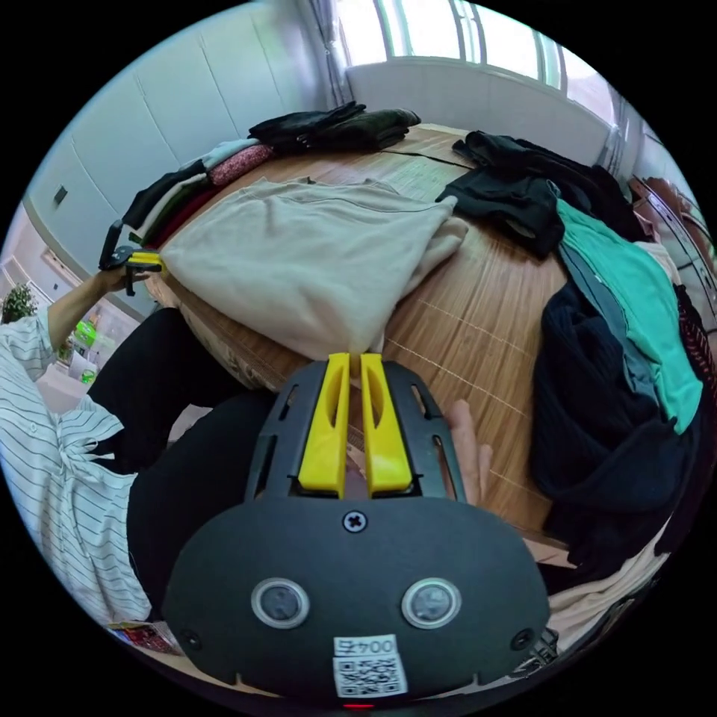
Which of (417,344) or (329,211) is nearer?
(417,344)

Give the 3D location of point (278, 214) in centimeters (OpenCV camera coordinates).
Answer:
(-16.9, -30.7, 34.6)

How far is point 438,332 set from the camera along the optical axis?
0.24 m

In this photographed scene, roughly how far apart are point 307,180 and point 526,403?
654 millimetres

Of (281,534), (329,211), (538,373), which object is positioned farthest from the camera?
(329,211)

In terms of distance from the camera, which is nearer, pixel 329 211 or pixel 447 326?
pixel 447 326

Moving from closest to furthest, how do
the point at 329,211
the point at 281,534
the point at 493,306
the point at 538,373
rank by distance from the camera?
the point at 281,534
the point at 538,373
the point at 493,306
the point at 329,211

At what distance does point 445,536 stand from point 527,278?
0.37 metres

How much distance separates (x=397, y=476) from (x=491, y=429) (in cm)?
17.7

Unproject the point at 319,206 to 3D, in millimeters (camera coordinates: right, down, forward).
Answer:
(-81, -308, 336)

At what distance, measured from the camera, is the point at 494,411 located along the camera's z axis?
192mm

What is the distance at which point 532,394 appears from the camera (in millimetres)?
189

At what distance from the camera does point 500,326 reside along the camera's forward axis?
22.9 centimetres

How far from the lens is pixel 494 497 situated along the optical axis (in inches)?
6.18

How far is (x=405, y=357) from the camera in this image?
232mm

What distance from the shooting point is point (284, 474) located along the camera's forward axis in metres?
0.06

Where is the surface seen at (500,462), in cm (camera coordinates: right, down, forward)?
(14.3, 10.0, 17.0)

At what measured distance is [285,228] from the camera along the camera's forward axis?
1.038 feet

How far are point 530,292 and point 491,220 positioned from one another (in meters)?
0.17

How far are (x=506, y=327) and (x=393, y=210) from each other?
270 mm

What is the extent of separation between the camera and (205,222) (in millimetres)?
378

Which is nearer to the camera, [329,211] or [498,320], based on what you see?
[498,320]

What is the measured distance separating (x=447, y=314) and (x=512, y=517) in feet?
0.81
